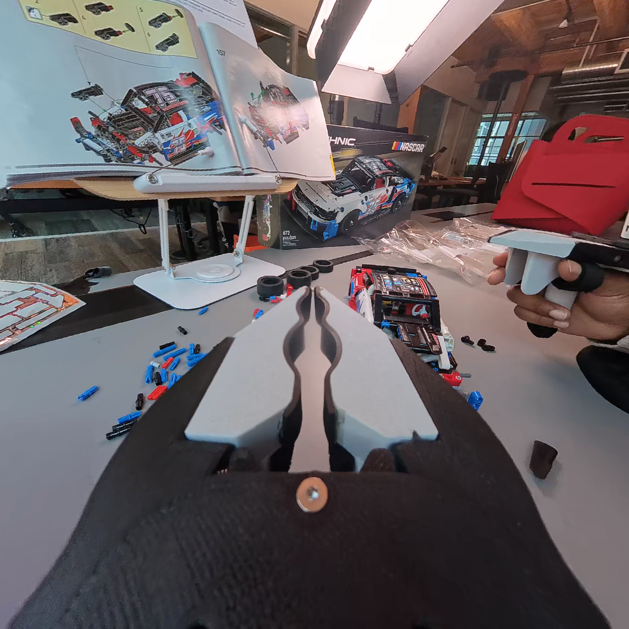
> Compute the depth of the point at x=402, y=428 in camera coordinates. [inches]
2.6 inches.
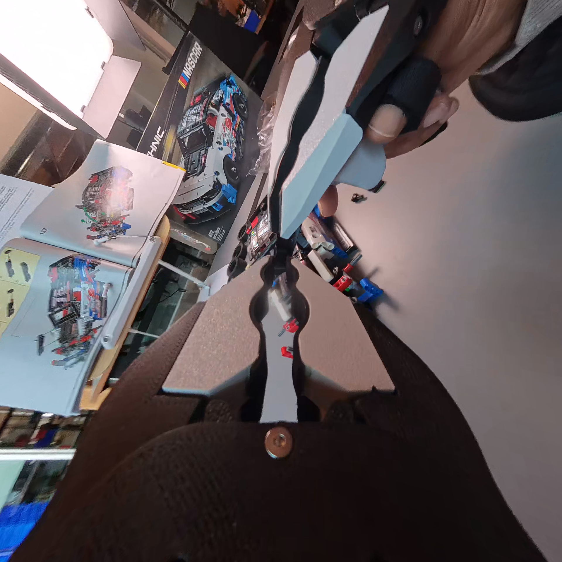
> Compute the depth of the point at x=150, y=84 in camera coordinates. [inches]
142.9 inches.
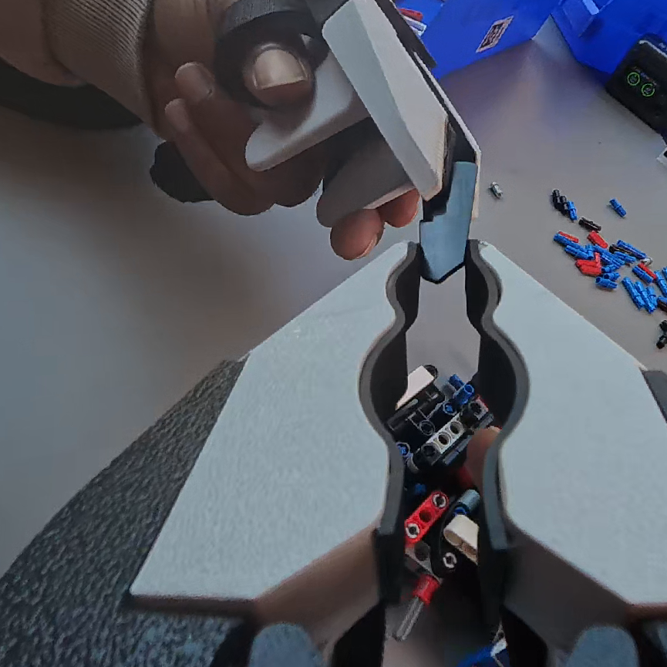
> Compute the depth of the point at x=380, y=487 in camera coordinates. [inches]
3.0 inches.
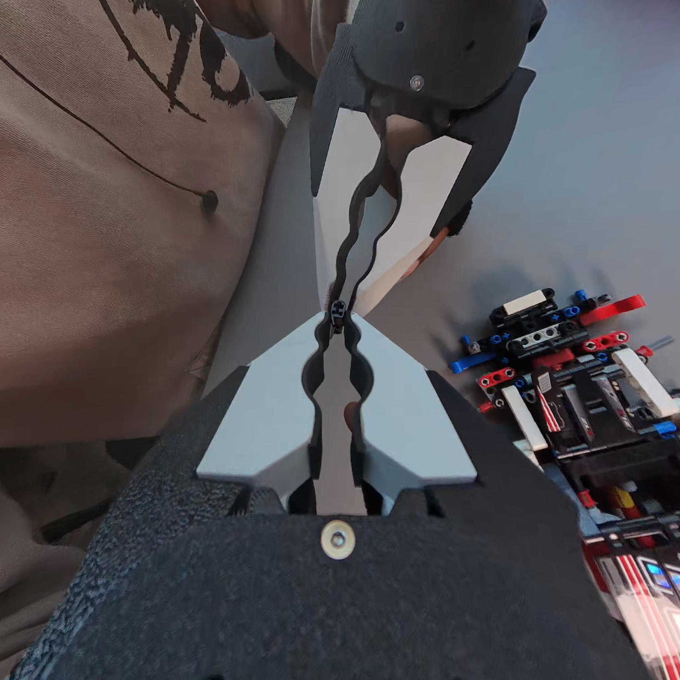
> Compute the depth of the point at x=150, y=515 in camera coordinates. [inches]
2.2 inches.
